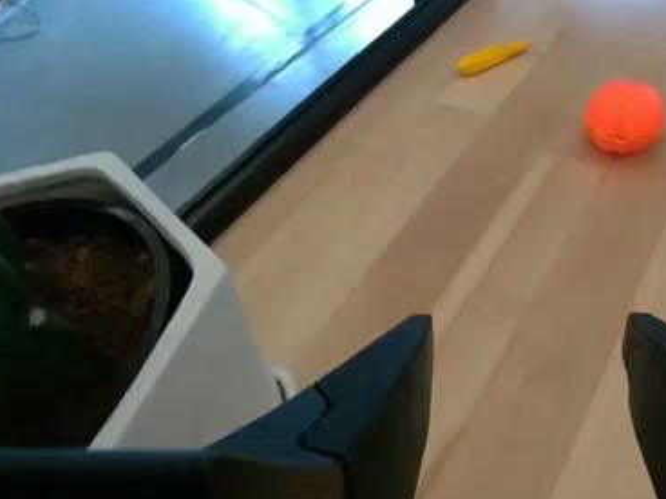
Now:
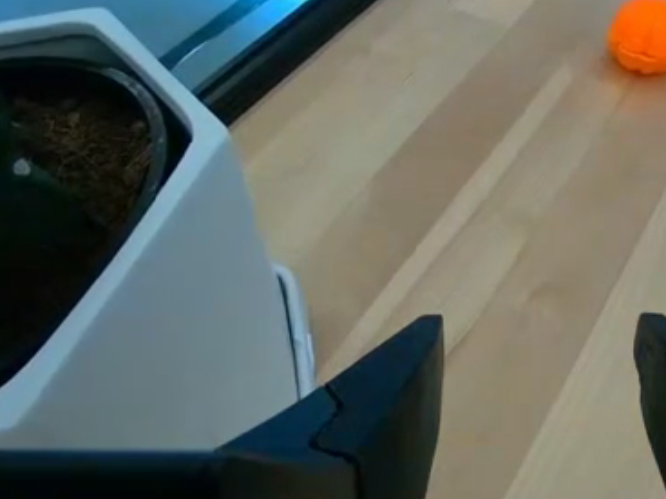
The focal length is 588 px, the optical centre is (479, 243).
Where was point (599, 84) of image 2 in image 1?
[579, 166]
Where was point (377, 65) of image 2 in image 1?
[366, 161]
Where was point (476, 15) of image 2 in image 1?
[458, 107]
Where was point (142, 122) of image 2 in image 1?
[146, 254]
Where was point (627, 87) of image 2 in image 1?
[605, 168]
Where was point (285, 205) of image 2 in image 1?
[282, 304]
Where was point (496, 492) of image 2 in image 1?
out of view
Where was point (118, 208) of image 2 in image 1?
[124, 340]
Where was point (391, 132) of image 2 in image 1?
[382, 226]
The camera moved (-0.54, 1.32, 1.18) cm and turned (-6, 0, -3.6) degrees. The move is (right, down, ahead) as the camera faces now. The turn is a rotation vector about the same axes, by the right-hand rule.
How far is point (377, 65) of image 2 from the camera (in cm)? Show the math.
Same point in image 1: (366, 161)
Lens distortion: small
Corrected for the turn = (366, 161) rotated by (6, 0, 3.6) degrees = (371, 90)
Parallax in y = 90 − 65 = 25 px
Pixels from centre = 90 − 243 = -153 px
Depth = (focal length × move down − pixels from centre × move ahead) / parallax = (588 × 1.32 − (-153) × 1.18) / 25 = (776.16 − (-180.54)) / 25 = 956.7 / 25 = 38.3 cm
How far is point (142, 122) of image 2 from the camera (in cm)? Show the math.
Same point in image 1: (146, 254)
Lens distortion: small
Corrected for the turn = (146, 254) rotated by (6, 0, 3.6) degrees = (146, 171)
Parallax in y = 171 − 122 = 49 px
Pixels from centre = 171 − 243 = -72 px
Depth = (focal length × move down − pixels from centre × move ahead) / parallax = (588 × 1.32 − (-72) × 1.18) / 49 = (776.16 − (-84.96)) / 49 = 861.12 / 49 = 17.6 cm
